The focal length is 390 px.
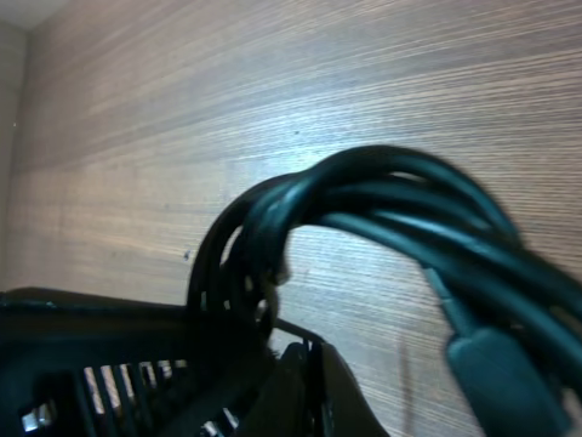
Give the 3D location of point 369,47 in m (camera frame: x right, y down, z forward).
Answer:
(0.058, -0.125, 0.284)

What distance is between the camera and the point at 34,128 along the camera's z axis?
0.714 meters

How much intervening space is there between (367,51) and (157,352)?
0.253 metres

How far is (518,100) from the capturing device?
0.217 m

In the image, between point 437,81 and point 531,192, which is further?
point 437,81

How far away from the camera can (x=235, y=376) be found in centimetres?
12.6

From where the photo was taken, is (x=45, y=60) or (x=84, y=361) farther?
(x=45, y=60)

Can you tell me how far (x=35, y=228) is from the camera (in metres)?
0.670

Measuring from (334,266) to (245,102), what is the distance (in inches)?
6.98

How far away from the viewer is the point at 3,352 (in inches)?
3.68

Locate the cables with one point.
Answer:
(400, 193)

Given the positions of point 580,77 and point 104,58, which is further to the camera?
point 104,58

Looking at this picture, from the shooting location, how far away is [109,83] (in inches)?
21.45

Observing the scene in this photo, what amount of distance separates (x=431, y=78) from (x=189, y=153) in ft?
0.838

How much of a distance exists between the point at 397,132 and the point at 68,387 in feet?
0.754

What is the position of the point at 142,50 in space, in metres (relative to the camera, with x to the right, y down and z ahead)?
(-0.183, -0.208, 0.495)

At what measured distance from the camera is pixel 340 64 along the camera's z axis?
30.0cm

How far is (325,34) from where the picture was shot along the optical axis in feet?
1.021
